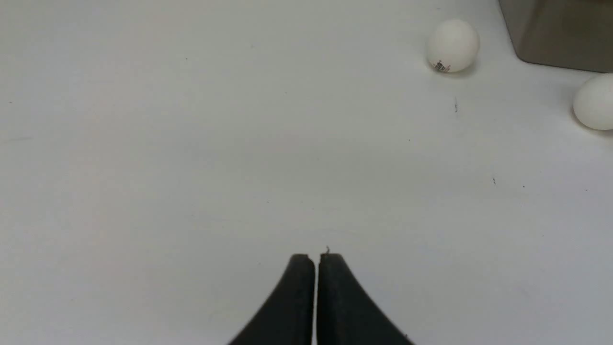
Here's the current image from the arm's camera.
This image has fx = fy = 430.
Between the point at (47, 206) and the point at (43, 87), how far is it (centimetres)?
Approximately 10.2 centimeters
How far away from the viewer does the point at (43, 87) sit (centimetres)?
Approximately 29.8 centimeters
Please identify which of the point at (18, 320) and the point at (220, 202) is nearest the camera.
The point at (18, 320)
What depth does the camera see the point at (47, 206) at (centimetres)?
Approximately 24.3 centimeters
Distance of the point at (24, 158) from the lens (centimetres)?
Approximately 26.1 centimeters
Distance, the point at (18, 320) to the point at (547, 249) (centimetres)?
Approximately 28.3 centimeters
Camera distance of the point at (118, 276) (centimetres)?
Approximately 22.2 centimeters
